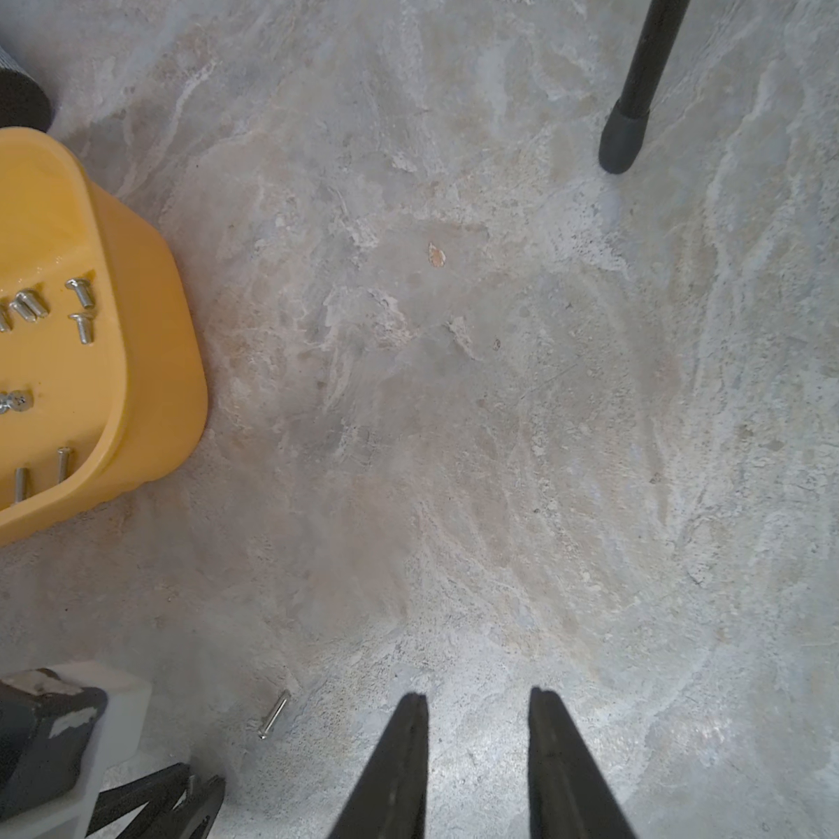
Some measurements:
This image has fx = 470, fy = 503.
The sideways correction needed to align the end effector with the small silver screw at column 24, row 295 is 27.6 centimetres to the left.
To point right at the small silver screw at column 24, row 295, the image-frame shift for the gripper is up.
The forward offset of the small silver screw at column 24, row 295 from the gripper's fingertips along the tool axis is 22.6 centimetres.
